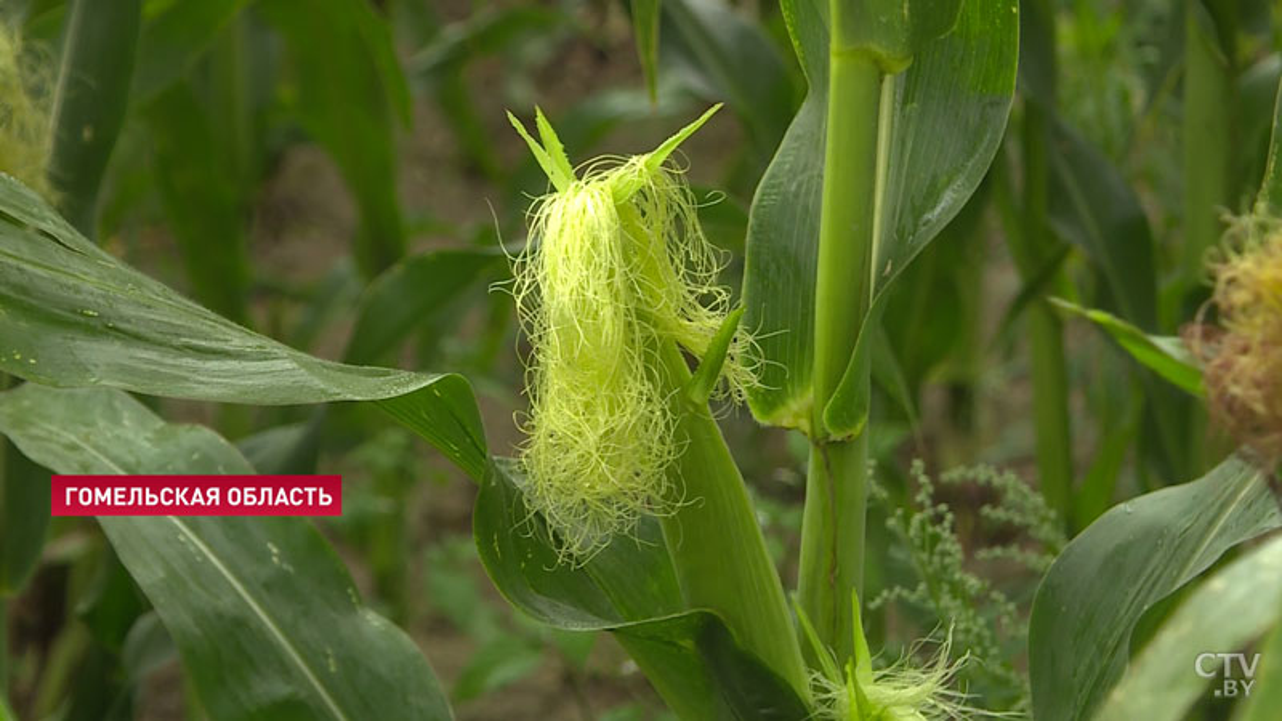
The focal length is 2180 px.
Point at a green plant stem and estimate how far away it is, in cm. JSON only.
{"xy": [837, 345], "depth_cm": 79.9}
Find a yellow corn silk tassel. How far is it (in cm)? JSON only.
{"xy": [611, 338], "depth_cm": 73.5}
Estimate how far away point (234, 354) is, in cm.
78.2
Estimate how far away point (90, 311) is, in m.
0.787
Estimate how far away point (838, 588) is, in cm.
81.8
